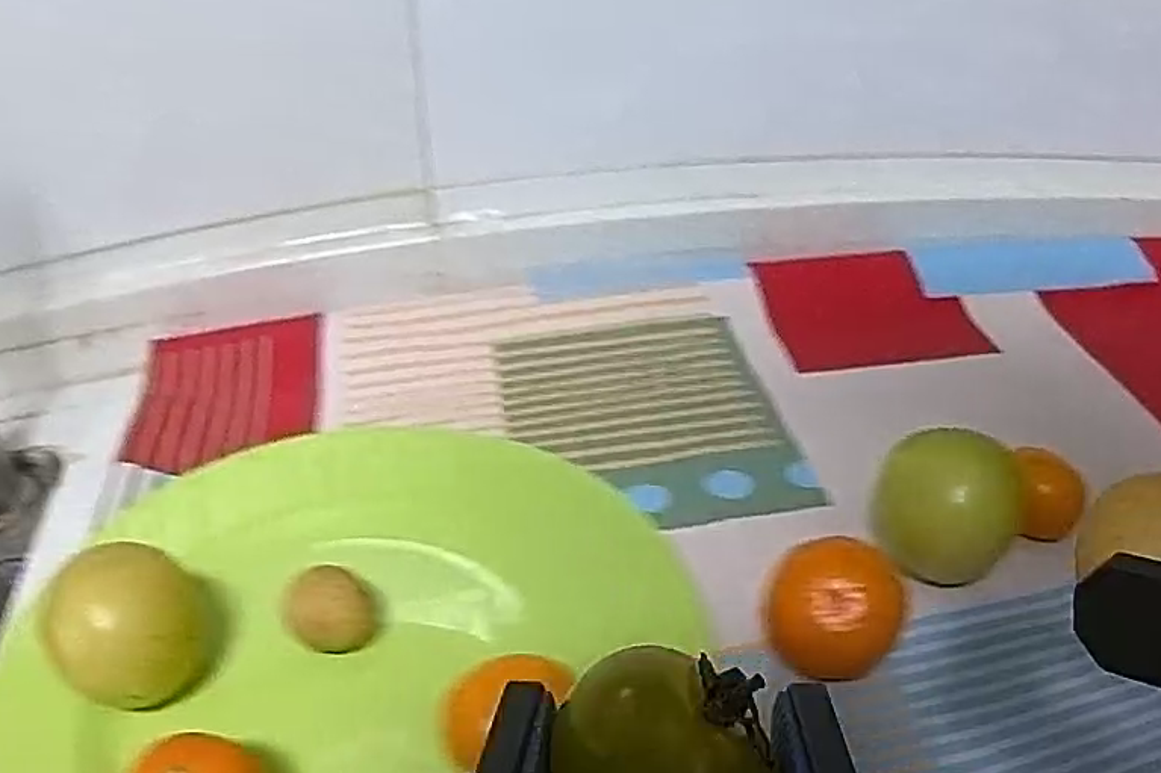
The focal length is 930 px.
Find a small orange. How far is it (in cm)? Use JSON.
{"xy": [837, 602], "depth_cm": 25.2}
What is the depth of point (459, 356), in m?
0.407
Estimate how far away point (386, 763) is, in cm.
23.7
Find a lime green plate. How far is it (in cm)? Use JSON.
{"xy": [492, 546], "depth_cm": 30.0}
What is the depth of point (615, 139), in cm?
42.7
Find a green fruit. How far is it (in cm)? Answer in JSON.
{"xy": [660, 752], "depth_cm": 10.7}
